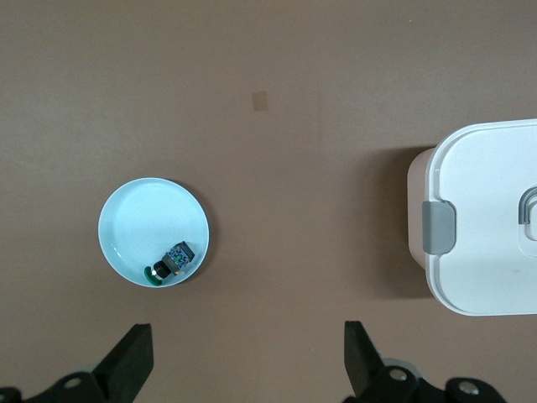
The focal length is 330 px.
Q: fingertip offset to the light blue plate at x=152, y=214 in gripper frame?
Answer:
Left: 19.2 centimetres; up: 1.3 centimetres; forward: 38.7 centimetres.
